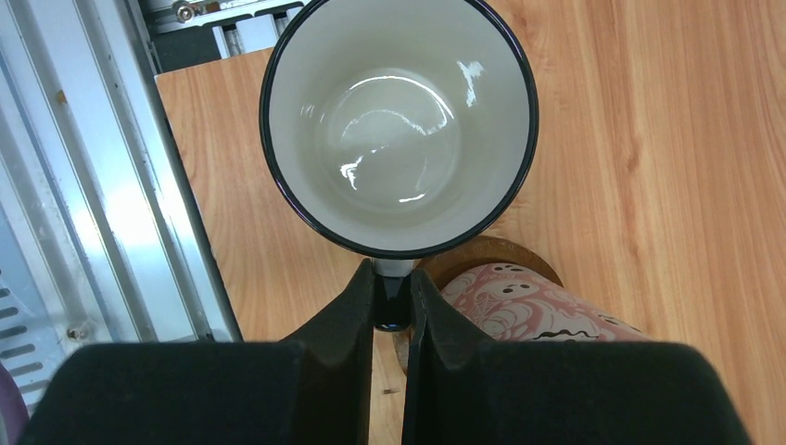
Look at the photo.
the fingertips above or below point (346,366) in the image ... above
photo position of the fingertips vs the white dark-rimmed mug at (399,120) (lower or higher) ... lower
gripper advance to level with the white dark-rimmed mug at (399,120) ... 1.4 inches
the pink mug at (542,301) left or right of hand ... right
